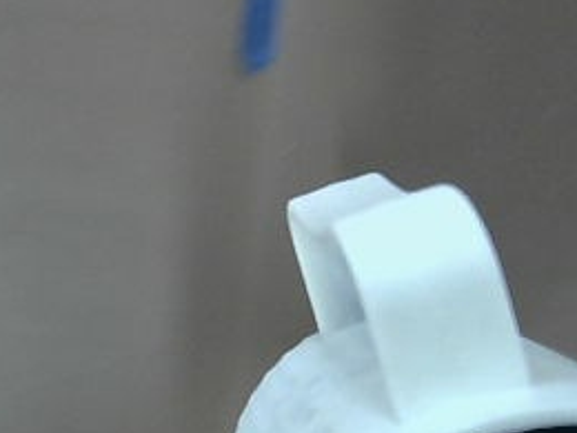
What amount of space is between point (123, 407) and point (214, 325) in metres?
0.035

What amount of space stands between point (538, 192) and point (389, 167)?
43mm

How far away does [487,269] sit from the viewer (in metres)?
0.148

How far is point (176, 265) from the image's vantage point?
289 mm

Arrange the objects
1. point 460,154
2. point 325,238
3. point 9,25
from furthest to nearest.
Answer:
1. point 460,154
2. point 9,25
3. point 325,238

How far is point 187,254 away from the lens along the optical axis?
28.9 cm

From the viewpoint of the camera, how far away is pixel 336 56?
295 millimetres

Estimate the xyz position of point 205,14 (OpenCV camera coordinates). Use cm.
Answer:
(-2.3, -5.6, 28.9)

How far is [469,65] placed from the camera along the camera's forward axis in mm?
301

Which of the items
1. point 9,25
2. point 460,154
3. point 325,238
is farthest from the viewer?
point 460,154

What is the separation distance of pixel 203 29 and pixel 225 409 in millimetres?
107

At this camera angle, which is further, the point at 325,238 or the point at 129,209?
the point at 129,209

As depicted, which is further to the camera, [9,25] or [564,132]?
[564,132]

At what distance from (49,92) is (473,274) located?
0.169 meters

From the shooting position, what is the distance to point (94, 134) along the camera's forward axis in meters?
0.285

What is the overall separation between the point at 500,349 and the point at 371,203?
54mm

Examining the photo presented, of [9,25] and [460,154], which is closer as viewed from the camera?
[9,25]

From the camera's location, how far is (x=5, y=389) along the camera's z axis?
0.282 m

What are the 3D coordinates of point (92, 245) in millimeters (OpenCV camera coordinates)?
(-55, 8, 285)

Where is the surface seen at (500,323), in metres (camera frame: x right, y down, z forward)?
(0.029, 0.015, 0.149)

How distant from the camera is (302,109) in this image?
29.4 centimetres

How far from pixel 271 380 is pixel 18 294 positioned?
101 mm

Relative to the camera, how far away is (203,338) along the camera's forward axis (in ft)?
0.953
